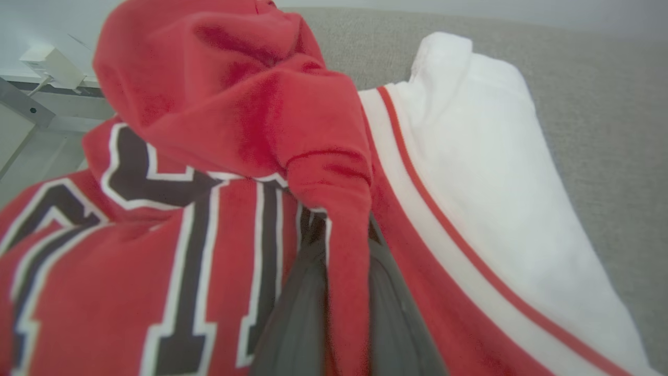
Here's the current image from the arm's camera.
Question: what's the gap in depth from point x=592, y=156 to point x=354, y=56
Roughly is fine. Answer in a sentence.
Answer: Seen from the camera, point x=354, y=56 lies further off than point x=592, y=156 by about 44 mm.

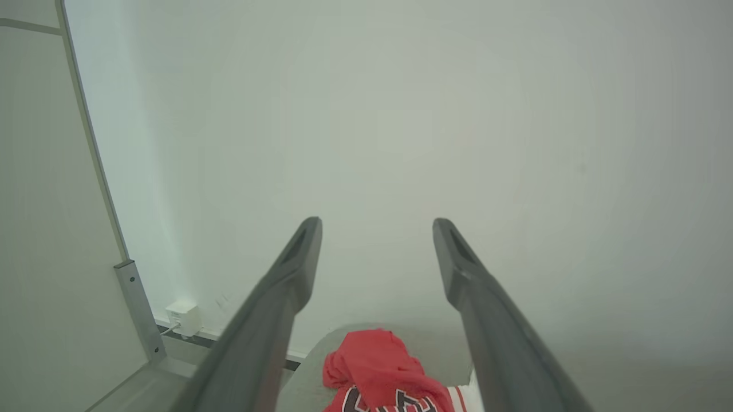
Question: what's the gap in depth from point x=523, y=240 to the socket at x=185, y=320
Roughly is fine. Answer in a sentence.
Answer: Seen from the camera, the socket at x=185, y=320 lies further off than point x=523, y=240 by about 320 mm.

